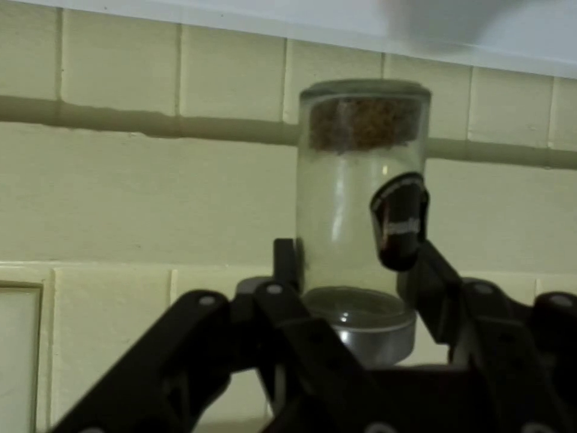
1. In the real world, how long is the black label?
3.2 centimeters
